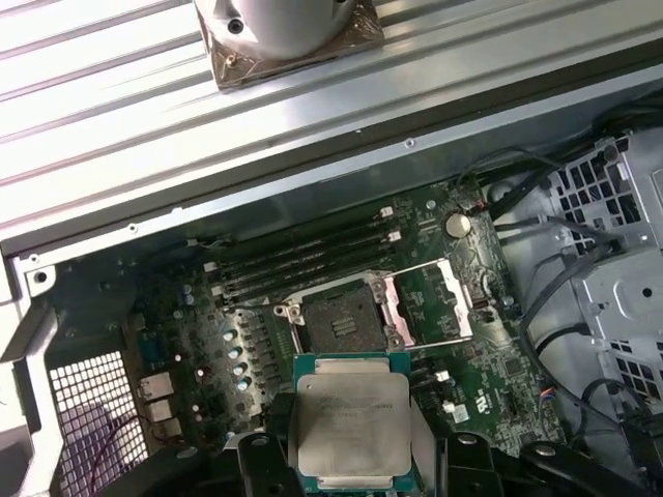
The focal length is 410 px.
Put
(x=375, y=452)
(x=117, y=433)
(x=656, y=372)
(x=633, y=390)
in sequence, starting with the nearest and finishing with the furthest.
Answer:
(x=375, y=452) → (x=117, y=433) → (x=656, y=372) → (x=633, y=390)

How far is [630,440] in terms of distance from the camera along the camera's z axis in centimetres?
27.8

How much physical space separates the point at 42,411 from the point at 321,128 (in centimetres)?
28.9

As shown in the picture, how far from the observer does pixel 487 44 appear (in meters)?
0.37

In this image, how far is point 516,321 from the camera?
13.14 inches

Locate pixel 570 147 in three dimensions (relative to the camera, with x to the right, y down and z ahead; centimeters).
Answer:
(19.6, -8.6, 33.2)

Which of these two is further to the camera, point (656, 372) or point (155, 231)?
point (656, 372)

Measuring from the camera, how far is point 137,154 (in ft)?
1.24

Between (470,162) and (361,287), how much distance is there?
129 millimetres

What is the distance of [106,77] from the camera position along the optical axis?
1.263ft

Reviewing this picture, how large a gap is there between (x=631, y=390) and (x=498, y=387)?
100 mm

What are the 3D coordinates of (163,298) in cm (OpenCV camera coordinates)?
(-13.8, 3.8, 34.2)

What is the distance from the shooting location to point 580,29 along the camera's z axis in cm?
36.5

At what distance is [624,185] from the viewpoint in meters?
0.27

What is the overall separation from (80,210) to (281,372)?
0.778 ft

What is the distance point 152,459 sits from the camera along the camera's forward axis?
104mm

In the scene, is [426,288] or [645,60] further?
[426,288]

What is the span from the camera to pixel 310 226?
1.124ft

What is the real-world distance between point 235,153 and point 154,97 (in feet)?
0.32

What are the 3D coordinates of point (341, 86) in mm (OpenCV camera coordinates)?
(11, -152, 374)

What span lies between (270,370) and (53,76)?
0.34 meters

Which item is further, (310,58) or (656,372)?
(310,58)

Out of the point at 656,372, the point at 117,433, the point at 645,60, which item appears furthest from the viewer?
the point at 656,372
